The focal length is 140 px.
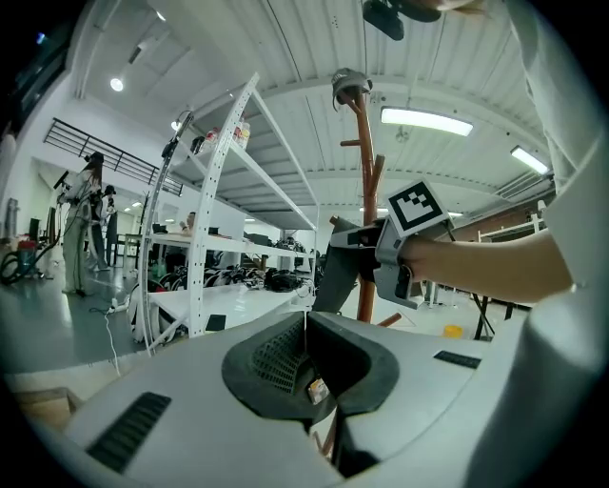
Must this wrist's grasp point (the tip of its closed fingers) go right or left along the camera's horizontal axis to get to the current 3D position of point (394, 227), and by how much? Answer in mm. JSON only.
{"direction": "right", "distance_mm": 106}

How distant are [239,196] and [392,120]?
181.5 centimetres

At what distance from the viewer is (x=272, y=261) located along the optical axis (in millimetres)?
4752

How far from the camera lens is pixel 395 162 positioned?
91.24 inches

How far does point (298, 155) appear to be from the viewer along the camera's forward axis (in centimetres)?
254.7

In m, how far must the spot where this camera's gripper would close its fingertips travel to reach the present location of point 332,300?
0.16

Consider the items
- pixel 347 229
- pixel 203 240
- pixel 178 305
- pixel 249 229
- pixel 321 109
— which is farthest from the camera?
pixel 249 229

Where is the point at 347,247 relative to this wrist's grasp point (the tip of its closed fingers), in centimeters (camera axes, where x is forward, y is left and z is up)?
(11.9, -6.5, 4.6)

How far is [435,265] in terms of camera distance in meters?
0.14

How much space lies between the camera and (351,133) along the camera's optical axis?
6.151 ft

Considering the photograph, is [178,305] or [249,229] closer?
[178,305]

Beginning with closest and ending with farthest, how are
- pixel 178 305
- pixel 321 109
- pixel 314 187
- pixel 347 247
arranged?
pixel 347 247
pixel 178 305
pixel 321 109
pixel 314 187

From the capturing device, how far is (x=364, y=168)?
318mm

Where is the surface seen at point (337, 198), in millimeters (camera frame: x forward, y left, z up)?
(4298, -1051, 1373)

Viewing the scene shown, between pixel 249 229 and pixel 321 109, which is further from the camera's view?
pixel 249 229

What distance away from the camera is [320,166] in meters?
2.86

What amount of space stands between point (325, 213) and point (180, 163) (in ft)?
16.32

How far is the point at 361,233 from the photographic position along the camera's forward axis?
217mm

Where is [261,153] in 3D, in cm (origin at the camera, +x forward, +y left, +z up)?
(113.6, 37.6, 79.2)

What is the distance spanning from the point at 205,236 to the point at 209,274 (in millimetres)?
1188

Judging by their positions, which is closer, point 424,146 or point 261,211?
point 261,211

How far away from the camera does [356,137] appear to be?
1934mm

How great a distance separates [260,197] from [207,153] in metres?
0.60

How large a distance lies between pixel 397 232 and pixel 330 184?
12.053 feet

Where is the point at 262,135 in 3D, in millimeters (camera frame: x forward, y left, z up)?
(913, 310, 804)

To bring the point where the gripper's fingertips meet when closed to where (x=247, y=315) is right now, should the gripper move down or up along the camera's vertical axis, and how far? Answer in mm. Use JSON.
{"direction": "down", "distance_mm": 329}

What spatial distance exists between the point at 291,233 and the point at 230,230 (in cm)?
206.0
